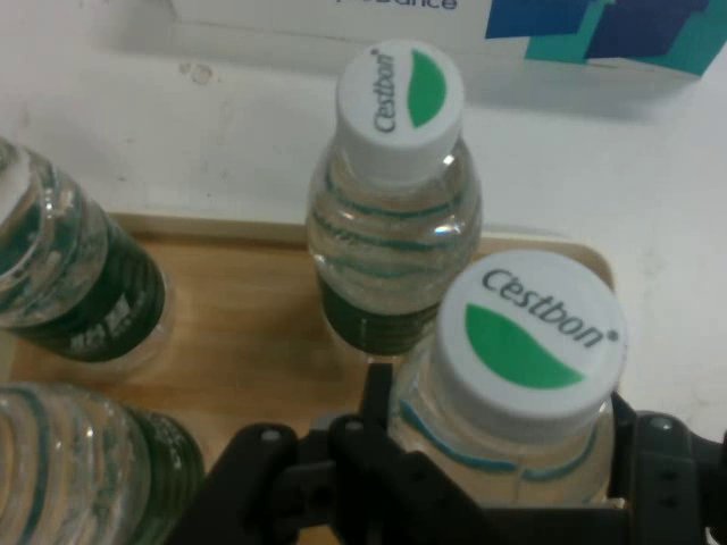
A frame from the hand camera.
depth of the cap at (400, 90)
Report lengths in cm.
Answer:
around 16.6 centimetres
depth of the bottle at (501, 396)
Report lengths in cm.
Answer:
around 11.7 centimetres
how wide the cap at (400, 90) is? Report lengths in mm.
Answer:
around 30 millimetres
